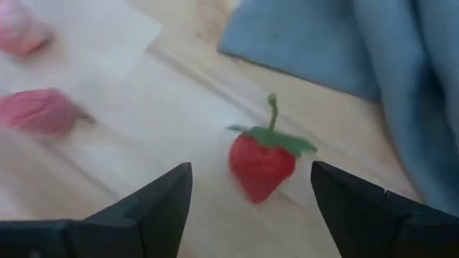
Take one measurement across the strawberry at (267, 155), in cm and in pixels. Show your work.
Real size ~ 3.4 cm
Opposite edges: (246, 127), (286, 178)
Apparent size = sqrt((286 - 246)**2 + (178 - 127)**2) = 65 px
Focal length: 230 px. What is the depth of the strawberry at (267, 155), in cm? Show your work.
Distance = focal length * real size / apparent size = 230 * 3.4 / 65 = 12.0 cm
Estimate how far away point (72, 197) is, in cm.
12.5
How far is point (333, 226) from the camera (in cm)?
8.7
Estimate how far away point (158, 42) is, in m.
0.144
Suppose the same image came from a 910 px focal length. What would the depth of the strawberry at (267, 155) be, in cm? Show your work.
Distance = focal length * real size / apparent size = 910 * 3.4 / 65 = 47.6 cm
